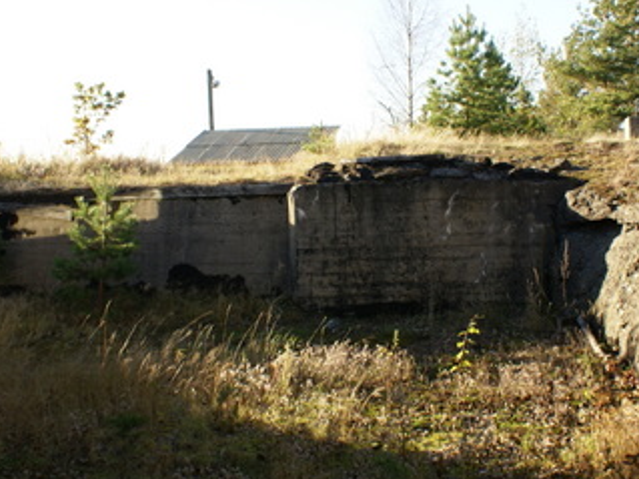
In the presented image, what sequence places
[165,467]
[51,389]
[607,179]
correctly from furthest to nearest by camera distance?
[607,179], [51,389], [165,467]

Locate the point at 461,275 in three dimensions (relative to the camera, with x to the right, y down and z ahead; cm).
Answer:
(180, 46, 946)

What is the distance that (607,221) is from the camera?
853 centimetres

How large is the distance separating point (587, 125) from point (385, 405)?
22499 mm

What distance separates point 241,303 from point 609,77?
21453mm

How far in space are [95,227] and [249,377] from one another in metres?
4.04

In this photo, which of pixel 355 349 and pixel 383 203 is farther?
pixel 383 203

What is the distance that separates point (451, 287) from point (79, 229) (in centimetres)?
477

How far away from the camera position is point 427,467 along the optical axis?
4666mm

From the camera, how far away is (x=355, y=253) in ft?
31.5

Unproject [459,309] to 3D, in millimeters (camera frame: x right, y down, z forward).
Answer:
(1756, 880, 9335)

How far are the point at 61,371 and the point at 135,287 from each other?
4.16 metres

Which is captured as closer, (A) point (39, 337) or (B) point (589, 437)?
(B) point (589, 437)

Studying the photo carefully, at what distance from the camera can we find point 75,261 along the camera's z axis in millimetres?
9286

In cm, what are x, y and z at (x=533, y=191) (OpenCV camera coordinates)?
(270, -60, 941)

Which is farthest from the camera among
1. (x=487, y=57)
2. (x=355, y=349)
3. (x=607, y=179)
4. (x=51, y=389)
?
(x=487, y=57)

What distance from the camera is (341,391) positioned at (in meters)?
6.17

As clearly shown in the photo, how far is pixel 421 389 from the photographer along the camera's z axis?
6.37m

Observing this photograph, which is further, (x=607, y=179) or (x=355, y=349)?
(x=607, y=179)

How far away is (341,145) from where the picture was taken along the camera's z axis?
13.1 meters

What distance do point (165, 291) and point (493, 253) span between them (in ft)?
14.6

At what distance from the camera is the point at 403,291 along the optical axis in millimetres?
9540

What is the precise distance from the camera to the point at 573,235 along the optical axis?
29.4 feet
